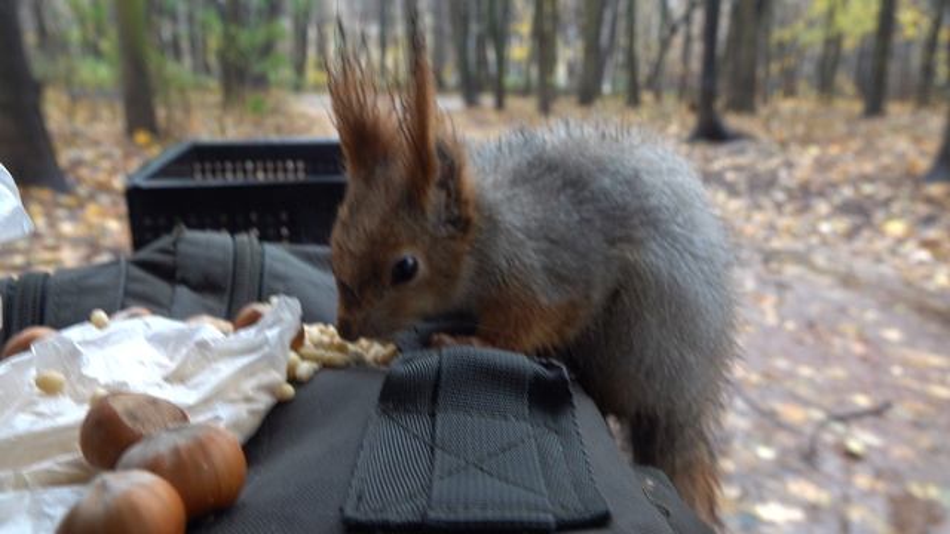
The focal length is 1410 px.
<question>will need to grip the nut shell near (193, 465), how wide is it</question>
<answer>0.020 metres</answer>
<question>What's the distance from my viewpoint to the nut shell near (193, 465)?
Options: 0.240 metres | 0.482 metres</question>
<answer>0.240 metres</answer>
